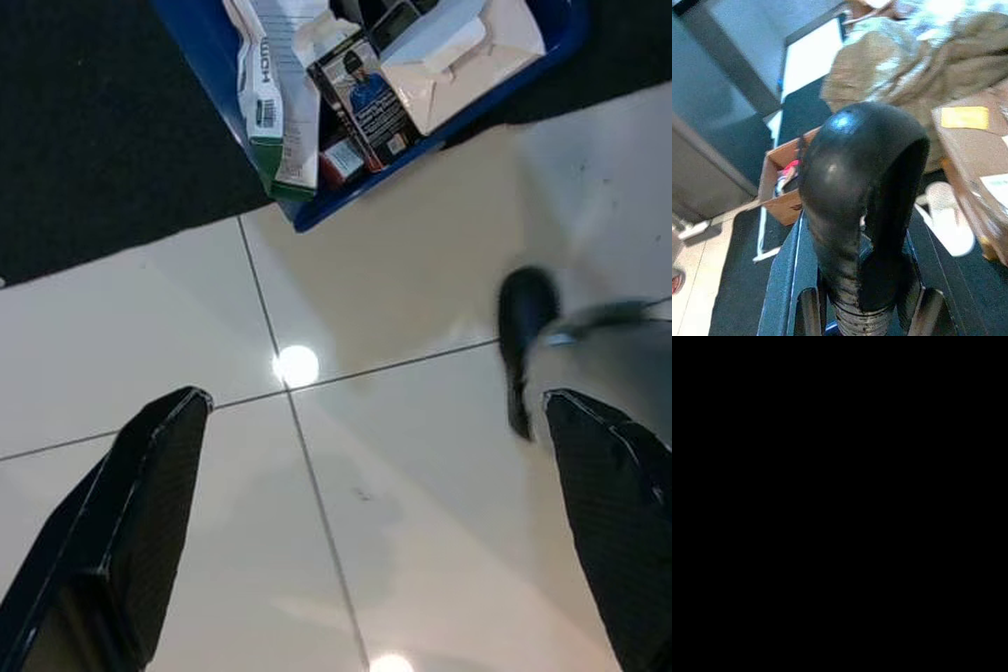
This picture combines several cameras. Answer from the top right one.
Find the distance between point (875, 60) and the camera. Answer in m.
around 0.89m

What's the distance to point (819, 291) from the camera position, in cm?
around 7cm

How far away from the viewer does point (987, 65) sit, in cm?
around 77cm

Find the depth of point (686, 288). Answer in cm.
around 126cm

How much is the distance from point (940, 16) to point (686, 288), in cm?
around 145cm

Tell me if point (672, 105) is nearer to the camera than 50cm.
no

